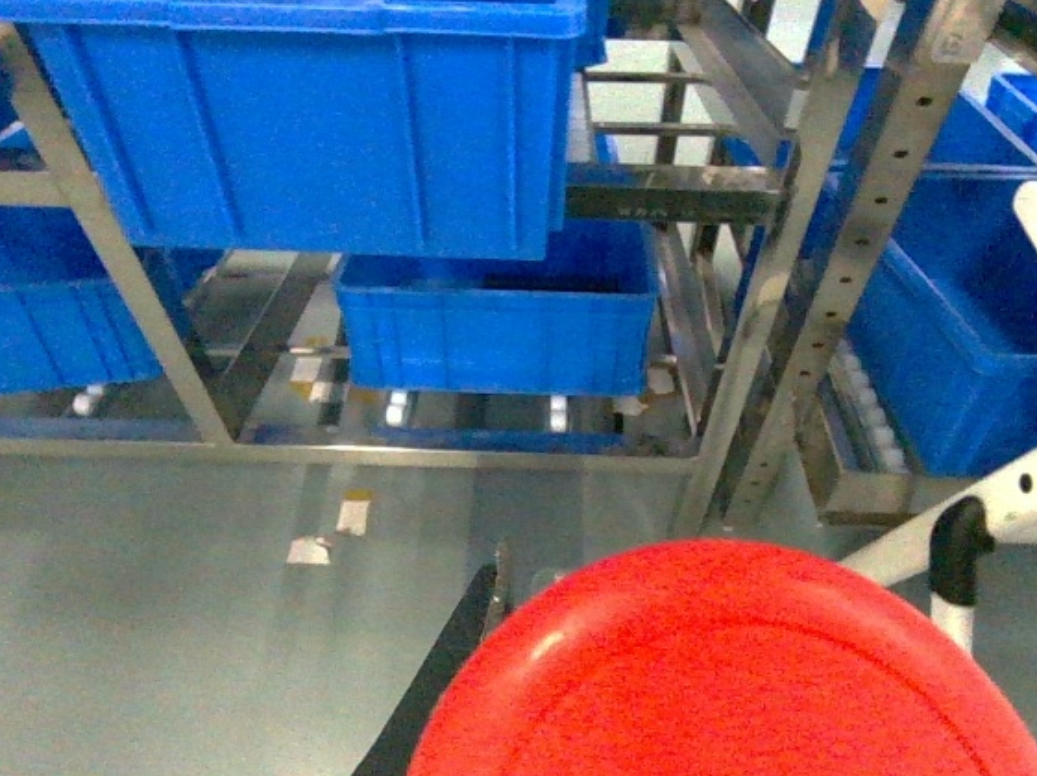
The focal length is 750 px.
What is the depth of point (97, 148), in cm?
49.5
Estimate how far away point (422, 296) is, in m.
0.953
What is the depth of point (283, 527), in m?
1.220
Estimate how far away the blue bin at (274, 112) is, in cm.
48.5
